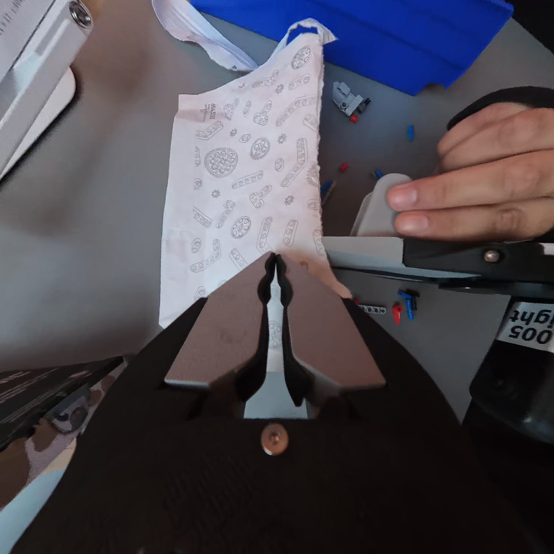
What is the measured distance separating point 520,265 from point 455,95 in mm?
313

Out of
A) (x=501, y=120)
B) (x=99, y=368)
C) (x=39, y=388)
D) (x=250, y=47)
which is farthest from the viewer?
(x=250, y=47)

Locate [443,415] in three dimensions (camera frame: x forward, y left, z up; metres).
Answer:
(0.058, -0.041, -0.034)

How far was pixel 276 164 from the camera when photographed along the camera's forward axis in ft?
0.551

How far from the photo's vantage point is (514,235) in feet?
0.386

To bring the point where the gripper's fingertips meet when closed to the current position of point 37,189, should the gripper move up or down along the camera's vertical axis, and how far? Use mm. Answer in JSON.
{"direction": "up", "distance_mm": 62}

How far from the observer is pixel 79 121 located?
0.703 ft

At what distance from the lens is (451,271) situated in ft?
0.380

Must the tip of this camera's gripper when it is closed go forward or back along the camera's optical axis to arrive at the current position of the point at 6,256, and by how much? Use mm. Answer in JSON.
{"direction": "forward", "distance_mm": 47}

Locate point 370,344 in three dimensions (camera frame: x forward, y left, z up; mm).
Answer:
(76, -31, -22)

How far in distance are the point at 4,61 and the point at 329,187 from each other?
24.9 cm

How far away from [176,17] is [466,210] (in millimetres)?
305

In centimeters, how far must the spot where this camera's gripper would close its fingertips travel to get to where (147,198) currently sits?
15.4

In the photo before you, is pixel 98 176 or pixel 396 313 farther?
pixel 396 313

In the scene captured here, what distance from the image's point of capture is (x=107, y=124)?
0.219 m

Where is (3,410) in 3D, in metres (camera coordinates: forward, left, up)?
(0.128, 0.151, -0.074)

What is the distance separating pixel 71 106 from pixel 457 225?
0.325 m

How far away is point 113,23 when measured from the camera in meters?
0.223

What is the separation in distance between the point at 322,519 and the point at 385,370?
4.0 centimetres

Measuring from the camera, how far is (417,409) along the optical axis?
59 millimetres

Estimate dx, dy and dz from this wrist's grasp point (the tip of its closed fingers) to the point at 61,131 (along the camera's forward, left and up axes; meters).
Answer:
(0.059, 0.195, 0.117)

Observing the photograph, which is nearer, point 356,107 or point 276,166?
point 276,166

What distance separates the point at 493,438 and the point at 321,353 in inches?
14.25

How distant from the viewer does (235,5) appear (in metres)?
0.226

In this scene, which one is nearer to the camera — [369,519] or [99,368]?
[369,519]

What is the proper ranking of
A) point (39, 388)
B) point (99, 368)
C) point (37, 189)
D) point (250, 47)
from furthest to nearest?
point (250, 47) > point (37, 189) > point (99, 368) > point (39, 388)

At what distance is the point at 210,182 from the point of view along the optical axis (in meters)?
0.200
